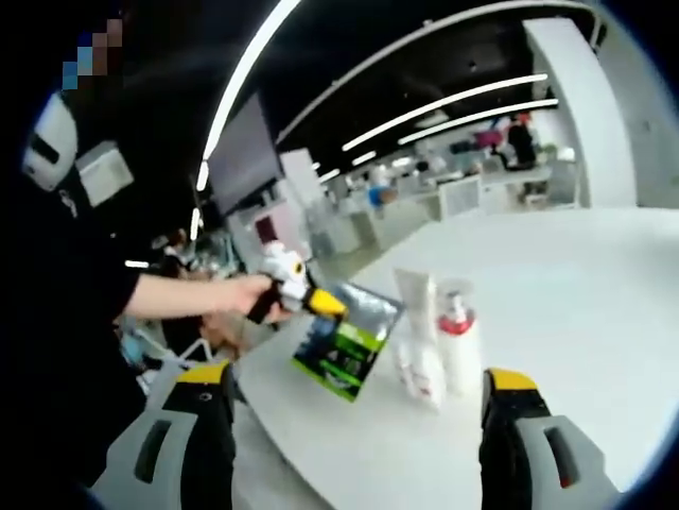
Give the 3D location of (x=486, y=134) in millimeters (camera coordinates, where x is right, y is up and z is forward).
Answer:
(2536, 2498, 3179)

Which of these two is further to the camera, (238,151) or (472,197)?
(472,197)

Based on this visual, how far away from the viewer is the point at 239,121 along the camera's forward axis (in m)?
0.632

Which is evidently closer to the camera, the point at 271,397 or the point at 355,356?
the point at 355,356

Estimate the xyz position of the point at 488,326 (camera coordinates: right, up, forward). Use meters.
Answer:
(0.248, -0.111, 0.347)

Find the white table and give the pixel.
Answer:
(595, 296)

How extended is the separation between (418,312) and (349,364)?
0.114 metres

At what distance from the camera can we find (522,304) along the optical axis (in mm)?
349

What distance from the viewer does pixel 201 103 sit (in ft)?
5.200

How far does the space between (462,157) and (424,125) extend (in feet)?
3.225

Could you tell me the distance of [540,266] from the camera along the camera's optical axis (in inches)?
16.50

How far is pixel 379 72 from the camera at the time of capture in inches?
94.23

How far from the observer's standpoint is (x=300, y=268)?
1.376 ft

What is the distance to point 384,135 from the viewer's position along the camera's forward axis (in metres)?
4.211

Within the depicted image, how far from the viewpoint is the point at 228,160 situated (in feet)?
2.502

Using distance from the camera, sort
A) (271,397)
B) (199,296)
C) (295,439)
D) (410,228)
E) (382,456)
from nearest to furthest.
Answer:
(382,456)
(295,439)
(199,296)
(271,397)
(410,228)

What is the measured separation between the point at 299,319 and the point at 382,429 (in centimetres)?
49.3

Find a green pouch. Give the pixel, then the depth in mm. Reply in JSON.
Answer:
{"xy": [345, 341], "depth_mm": 299}

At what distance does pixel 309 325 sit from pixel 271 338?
13.2 centimetres
